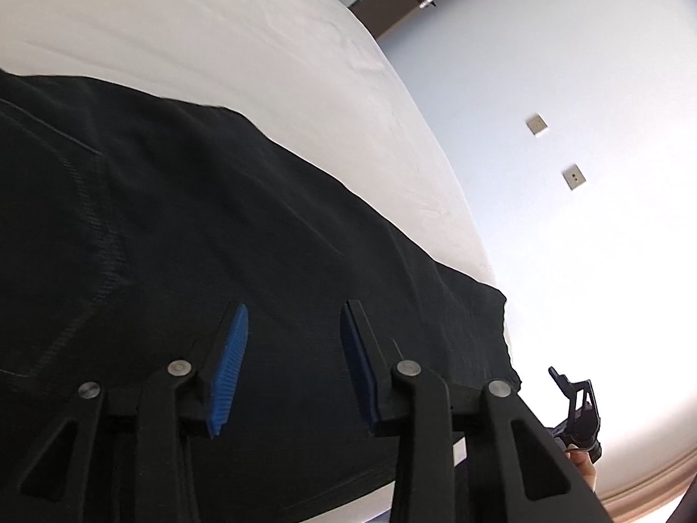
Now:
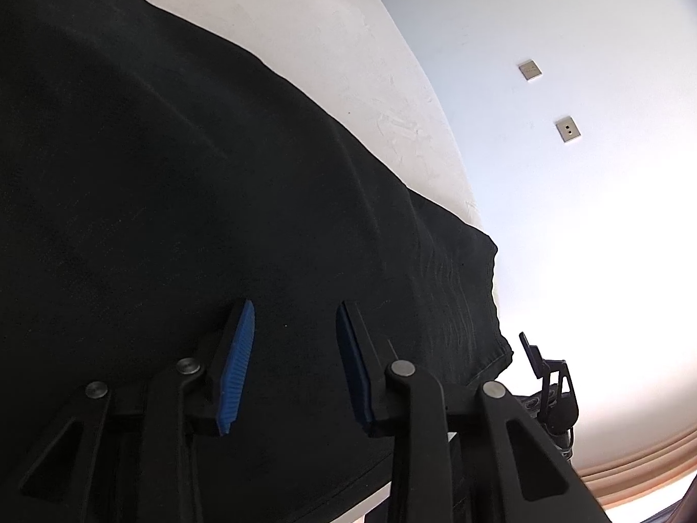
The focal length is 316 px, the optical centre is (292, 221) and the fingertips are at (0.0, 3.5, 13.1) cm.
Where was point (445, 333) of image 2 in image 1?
[465, 363]
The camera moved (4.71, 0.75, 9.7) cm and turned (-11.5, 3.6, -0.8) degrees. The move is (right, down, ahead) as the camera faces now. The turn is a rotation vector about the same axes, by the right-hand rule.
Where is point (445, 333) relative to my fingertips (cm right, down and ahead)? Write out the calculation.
Same point in image 1: (465, 363)
Lens distortion: too large to triangulate
Depth by eye ~ 22.6 cm
Right of the camera ~ 12.6 cm
Down from the camera ~ 9.2 cm
From the fingertips = (right, down, depth) - fingertips = (12.6, 9.2, 22.6) - (0.0, 3.5, 13.1) = (12.6, 5.7, 9.5) cm
If I closed now, would that point be between the fingertips? no
